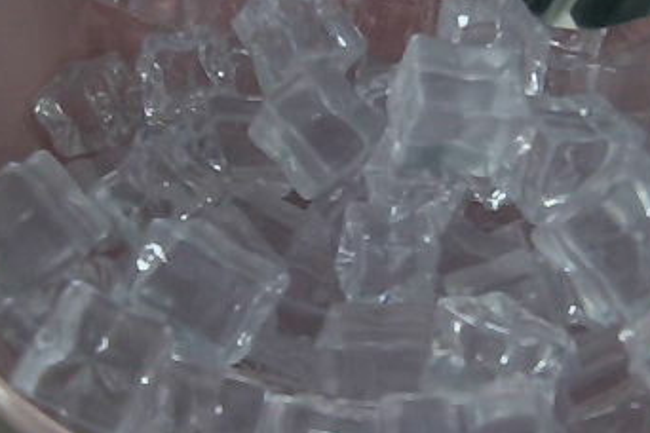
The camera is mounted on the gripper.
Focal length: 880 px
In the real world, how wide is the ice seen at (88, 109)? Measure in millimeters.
around 24 millimeters

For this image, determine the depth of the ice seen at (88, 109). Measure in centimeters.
around 20.5 centimeters

